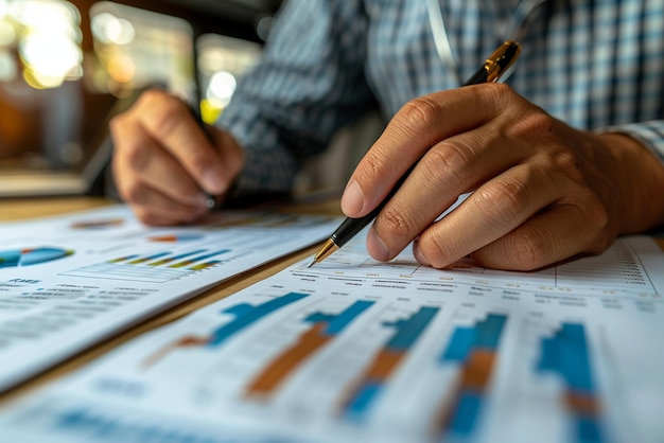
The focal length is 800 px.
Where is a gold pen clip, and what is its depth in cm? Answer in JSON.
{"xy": [502, 61], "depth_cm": 35.5}
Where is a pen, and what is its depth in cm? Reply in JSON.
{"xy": [481, 75], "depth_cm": 35.3}
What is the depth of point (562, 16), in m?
0.495
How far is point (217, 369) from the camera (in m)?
0.229
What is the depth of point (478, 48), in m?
0.515
